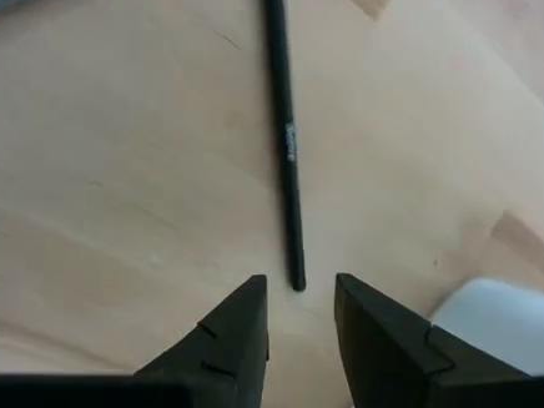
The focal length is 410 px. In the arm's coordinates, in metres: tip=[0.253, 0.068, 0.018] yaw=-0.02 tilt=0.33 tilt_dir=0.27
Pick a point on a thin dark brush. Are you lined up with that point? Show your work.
Thin dark brush: at (286, 127)
Where the gripper would land: (265, 250)
Offset right in the picture: about 0.006 m
Offset up in the picture: about 0.041 m
Picture right, in the arm's axes = (cos(yaw), sin(yaw)) = (cos(-0.02), sin(-0.02)) = (1.000, -0.020)
Picture up, in the arm's axes = (-sin(yaw), cos(yaw)) = (0.020, 1.000)
Move = offset right * picture right + offset up * picture up = 0.006 * (1.000, -0.020) + 0.041 * (0.020, 1.000) = (0.007, 0.041) m
Target = tip + move = (0.253, 0.068) + (0.007, 0.041) = (0.260, 0.109) m
Distance to move = sqrt(0.007^2 + 0.041^2) = 0.042 m
Lined up (within 0.02 m)? 0.042 >= 0.02, so no
